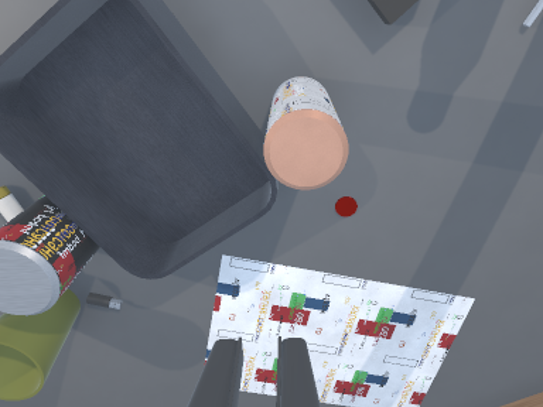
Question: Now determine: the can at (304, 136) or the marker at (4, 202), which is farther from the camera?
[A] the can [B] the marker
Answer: [B] the marker

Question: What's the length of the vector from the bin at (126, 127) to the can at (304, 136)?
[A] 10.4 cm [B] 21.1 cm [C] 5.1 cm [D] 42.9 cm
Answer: [B] 21.1 cm

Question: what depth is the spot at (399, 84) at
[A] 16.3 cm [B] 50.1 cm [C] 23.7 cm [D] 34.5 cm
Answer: [D] 34.5 cm

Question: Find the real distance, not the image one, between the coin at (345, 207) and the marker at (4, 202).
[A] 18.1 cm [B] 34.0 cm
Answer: [B] 34.0 cm

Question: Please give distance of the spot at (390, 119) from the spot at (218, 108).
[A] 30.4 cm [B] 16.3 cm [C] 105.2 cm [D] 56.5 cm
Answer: [B] 16.3 cm

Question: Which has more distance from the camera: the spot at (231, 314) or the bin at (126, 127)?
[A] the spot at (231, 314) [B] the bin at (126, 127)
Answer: [A] the spot at (231, 314)

